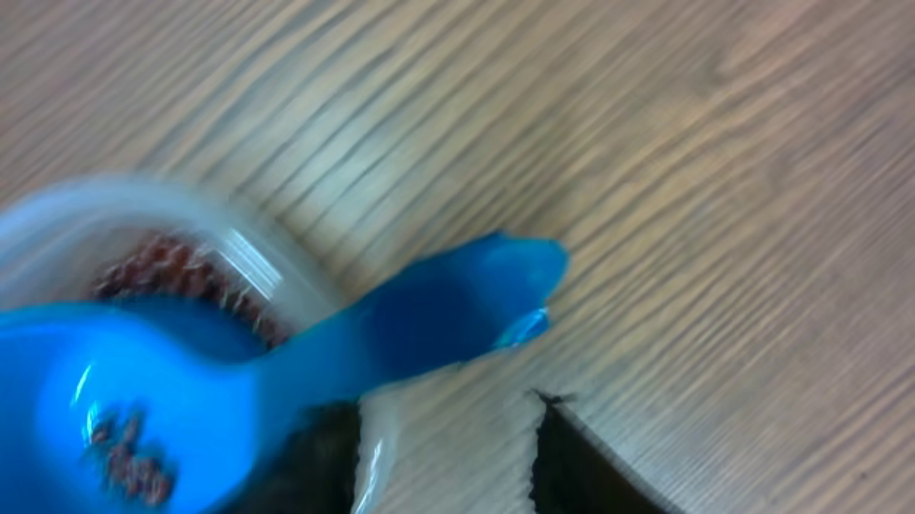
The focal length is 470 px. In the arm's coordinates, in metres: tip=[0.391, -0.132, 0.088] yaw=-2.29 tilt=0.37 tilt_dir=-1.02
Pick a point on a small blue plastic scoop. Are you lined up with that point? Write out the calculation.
Small blue plastic scoop: at (100, 359)
Where the gripper would land: (428, 323)
Gap right in the image ≈ -0.106 m
Gap up in the image ≈ -0.002 m
Image right, in the arm's axes = (cos(yaw), sin(yaw)) = (cos(-2.29), sin(-2.29)) = (-0.659, -0.752)
Image up, in the arm's axes = (-sin(yaw), cos(yaw)) = (0.752, -0.659)
Move = gap right × image right + gap up × image up = -0.106 × (-0.659, -0.752) + (-0.002) × (0.752, -0.659) = (0.068, 0.081) m
Goal = tip + move = (0.391, -0.132) + (0.068, 0.081) = (0.459, -0.051) m
Length of the move = √(0.068² + 0.081²) = 0.106 m
Lined up (within 0.02 m)? 0.106 ≥ 0.02, so no
